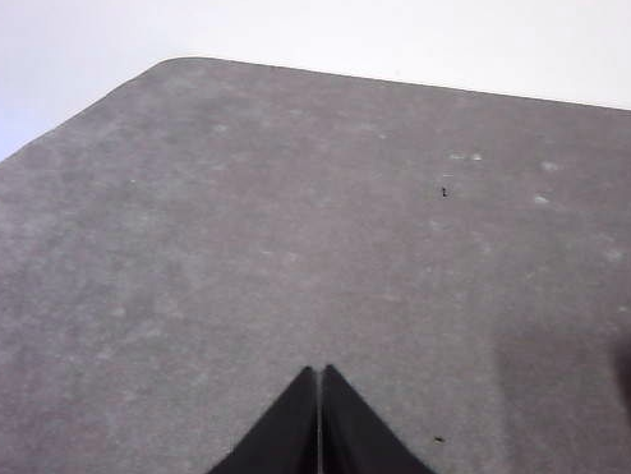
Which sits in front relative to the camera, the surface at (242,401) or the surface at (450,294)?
That would be the surface at (242,401).
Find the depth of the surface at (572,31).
Depth: 65.7 cm.
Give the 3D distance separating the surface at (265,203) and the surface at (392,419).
Looks like 21.4 cm.
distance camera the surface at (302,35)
Maybe 71.5 cm.
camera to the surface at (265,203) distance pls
Roughly 43.9 cm.
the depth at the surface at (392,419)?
27.2 cm.
